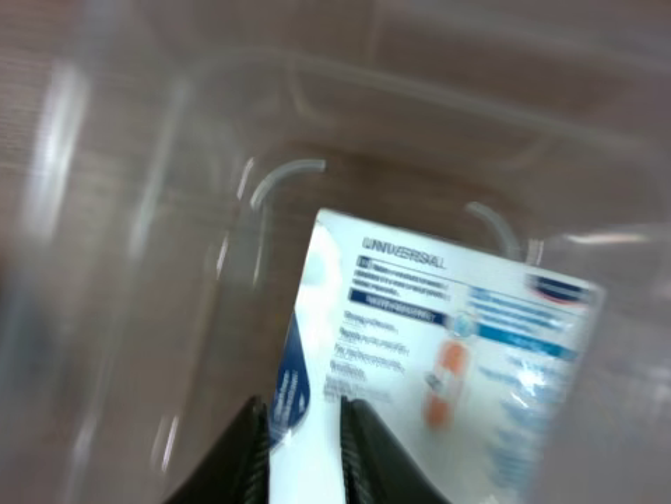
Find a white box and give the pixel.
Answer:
(460, 336)

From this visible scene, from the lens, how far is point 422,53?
0.168 metres

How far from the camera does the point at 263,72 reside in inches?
6.58

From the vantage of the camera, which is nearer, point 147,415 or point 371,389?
point 371,389

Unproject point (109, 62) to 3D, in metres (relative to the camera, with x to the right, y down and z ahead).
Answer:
(-0.086, -0.072, 0.167)

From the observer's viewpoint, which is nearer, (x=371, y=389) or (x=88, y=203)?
(x=371, y=389)

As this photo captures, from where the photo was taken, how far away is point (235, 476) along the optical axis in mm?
61

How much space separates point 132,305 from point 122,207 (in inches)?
1.46

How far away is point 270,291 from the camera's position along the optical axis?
16.8 cm

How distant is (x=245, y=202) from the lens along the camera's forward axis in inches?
6.59

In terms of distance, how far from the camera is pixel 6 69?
0.546 feet

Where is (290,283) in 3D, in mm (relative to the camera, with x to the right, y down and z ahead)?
(-17, 12, 168)

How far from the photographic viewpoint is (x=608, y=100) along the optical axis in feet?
0.556

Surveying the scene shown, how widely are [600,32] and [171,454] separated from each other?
0.732ft

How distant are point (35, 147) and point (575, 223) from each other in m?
0.204

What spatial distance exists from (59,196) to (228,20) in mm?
92

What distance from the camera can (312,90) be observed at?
0.550 feet
